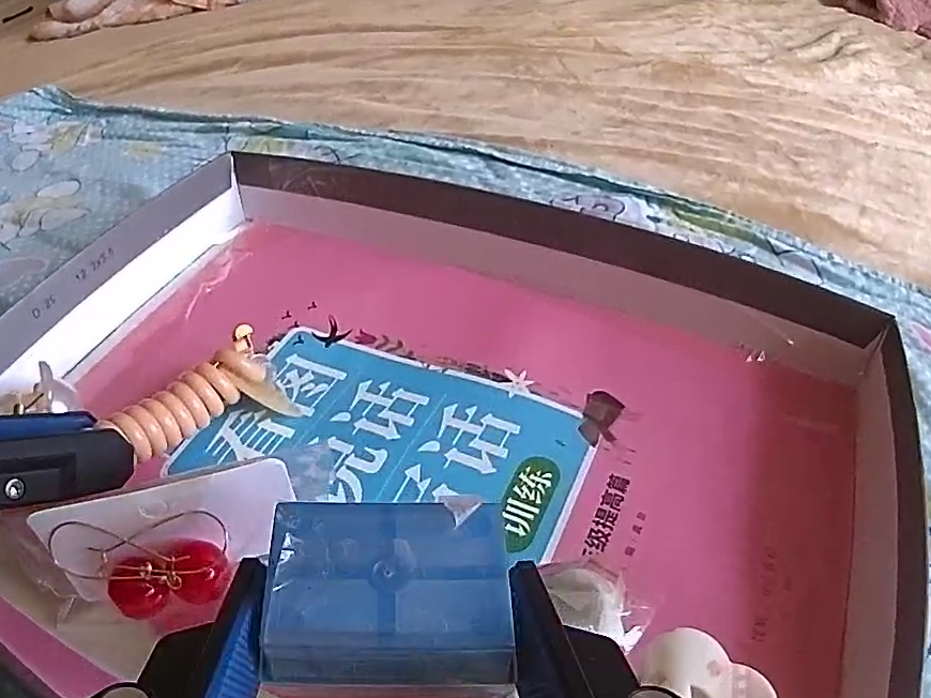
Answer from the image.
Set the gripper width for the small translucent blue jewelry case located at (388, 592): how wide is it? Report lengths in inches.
1.6 inches
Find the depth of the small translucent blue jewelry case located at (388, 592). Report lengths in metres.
0.105 metres
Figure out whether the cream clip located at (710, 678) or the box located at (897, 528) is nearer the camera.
the cream clip
